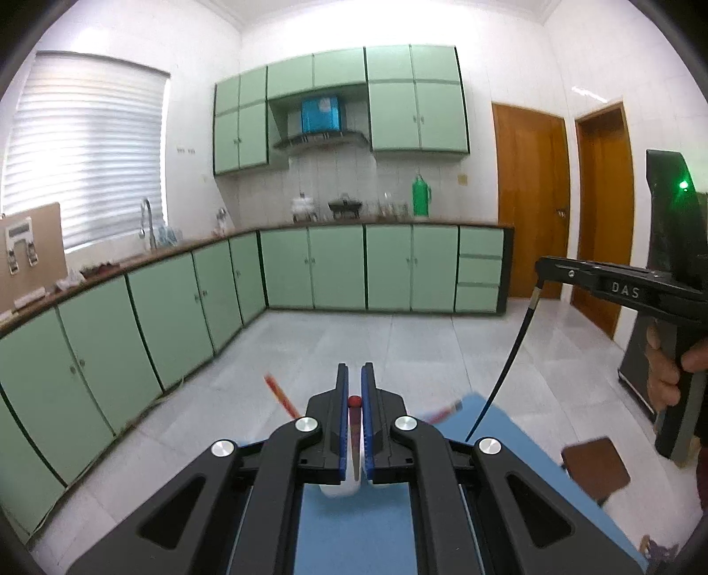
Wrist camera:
**Question:** what's the real distance point [362, 347] to point [259, 322]
[metres]
**Answer:** ~0.97 m.

**Question:** what's the real distance point [415, 365] to point [314, 266]
[metres]
**Answer:** ~1.16 m.

**Question:** what's the real distance point [260, 302] to point [443, 219]
[metres]
**Answer:** ~1.69 m.

